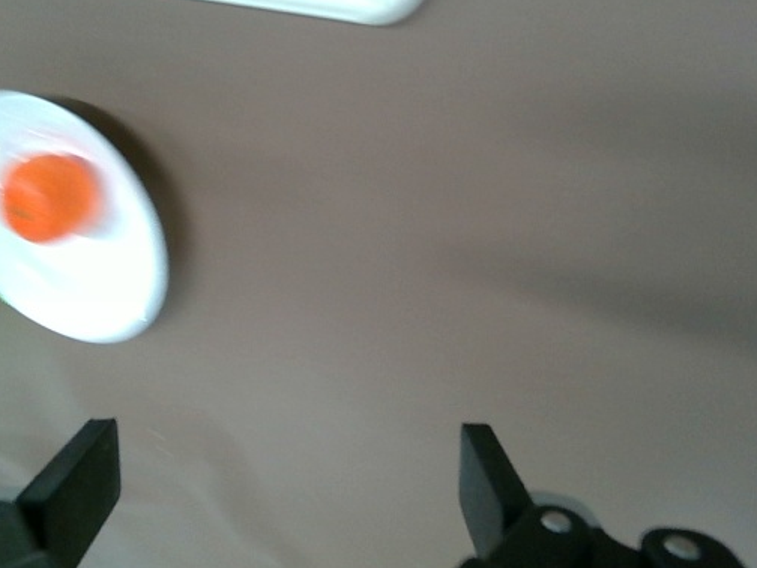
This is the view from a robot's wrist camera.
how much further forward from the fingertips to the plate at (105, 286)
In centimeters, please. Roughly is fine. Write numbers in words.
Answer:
Thirty-five centimetres
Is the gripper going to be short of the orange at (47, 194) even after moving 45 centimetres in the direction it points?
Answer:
No
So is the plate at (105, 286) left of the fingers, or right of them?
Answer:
Left
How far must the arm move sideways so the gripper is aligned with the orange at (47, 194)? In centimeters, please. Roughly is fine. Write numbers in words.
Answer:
Twenty centimetres to the left
